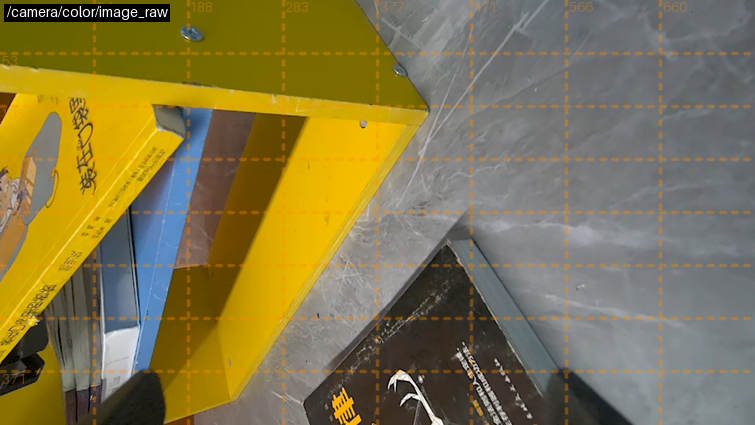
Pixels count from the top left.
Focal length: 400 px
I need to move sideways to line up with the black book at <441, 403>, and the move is 0.05 m right.
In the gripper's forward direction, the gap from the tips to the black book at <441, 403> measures 0.08 m.
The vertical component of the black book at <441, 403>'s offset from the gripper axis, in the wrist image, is 0.12 m down.
